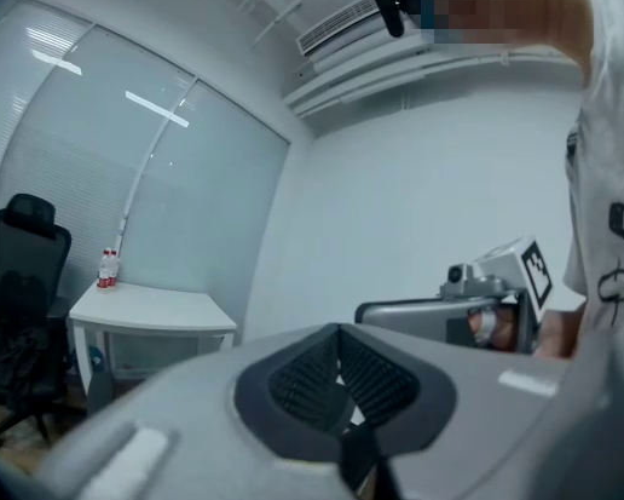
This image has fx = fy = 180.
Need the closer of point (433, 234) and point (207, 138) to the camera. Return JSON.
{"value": "point (433, 234)"}
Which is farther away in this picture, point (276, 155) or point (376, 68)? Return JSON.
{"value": "point (276, 155)"}
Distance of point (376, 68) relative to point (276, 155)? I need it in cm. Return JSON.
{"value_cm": 119.5}
